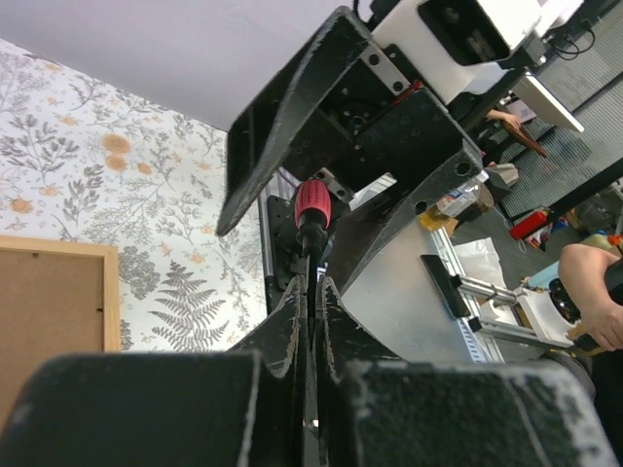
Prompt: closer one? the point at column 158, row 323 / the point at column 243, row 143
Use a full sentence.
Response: Weighing the point at column 158, row 323 against the point at column 243, row 143 for camera distance, the nearer is the point at column 243, row 143.

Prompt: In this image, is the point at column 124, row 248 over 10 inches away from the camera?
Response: Yes

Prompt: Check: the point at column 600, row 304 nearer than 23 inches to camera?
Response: No

